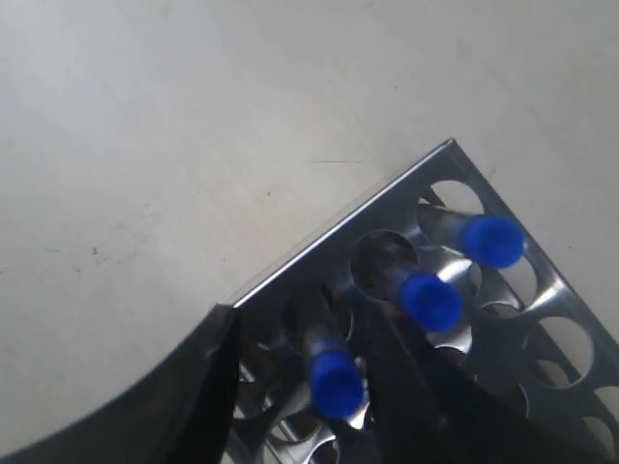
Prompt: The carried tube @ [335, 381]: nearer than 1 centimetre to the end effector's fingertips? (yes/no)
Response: No.

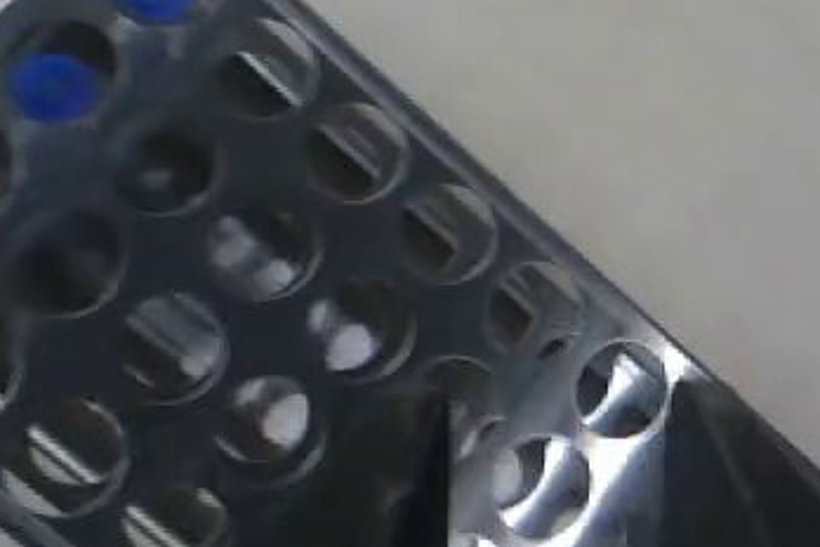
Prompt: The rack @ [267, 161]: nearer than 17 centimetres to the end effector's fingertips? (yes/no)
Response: Yes.

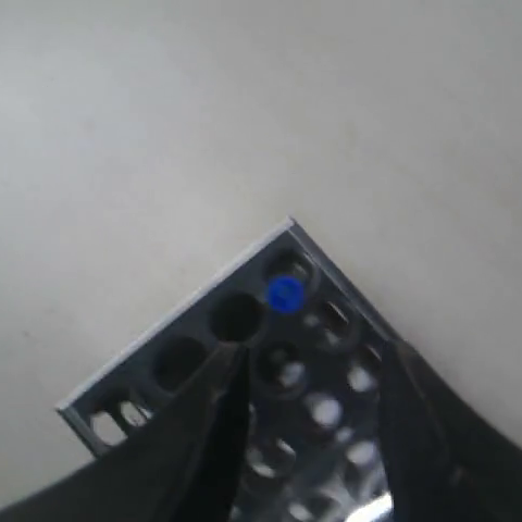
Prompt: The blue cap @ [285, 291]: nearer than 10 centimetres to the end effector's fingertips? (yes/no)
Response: Yes.

